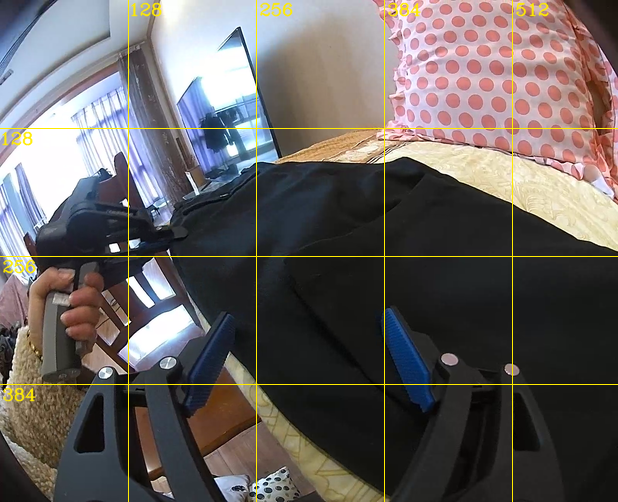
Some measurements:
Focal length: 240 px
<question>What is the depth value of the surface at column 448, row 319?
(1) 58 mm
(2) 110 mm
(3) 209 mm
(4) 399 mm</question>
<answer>2</answer>
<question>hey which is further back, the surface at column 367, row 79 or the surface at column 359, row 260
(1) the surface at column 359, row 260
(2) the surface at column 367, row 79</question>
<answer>2</answer>
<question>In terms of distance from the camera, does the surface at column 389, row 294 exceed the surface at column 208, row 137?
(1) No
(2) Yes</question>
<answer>1</answer>
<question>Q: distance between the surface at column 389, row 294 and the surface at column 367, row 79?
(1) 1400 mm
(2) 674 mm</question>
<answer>2</answer>
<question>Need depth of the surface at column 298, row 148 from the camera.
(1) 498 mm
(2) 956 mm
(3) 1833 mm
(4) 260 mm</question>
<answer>2</answer>
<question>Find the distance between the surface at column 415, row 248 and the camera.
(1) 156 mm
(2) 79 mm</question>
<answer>1</answer>
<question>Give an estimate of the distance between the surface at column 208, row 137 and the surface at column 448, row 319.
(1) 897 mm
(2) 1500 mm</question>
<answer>2</answer>
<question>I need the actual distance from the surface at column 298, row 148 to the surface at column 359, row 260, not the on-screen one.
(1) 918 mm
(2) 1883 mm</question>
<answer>1</answer>
